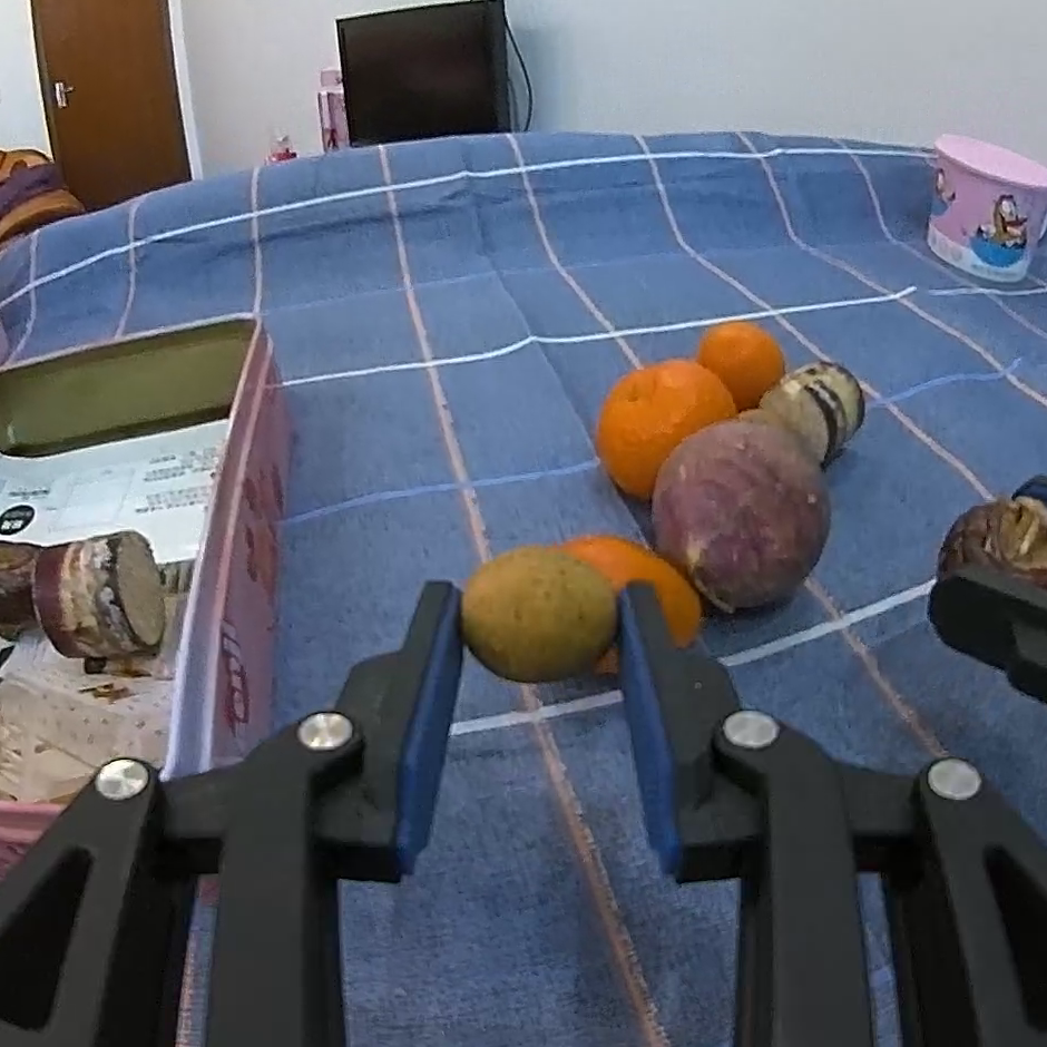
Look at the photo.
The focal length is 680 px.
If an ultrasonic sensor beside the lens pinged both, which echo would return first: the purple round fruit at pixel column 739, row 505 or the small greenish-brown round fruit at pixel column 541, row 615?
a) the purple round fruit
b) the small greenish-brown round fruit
b) the small greenish-brown round fruit
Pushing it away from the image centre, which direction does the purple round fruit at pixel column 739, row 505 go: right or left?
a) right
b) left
a) right
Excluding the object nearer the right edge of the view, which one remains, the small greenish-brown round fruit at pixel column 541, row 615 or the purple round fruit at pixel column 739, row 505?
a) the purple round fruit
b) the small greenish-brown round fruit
b) the small greenish-brown round fruit
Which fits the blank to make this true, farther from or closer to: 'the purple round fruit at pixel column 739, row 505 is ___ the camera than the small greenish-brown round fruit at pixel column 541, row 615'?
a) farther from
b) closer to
a) farther from
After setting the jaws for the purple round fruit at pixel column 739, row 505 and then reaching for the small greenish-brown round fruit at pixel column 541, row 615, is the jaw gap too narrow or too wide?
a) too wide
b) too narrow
a) too wide
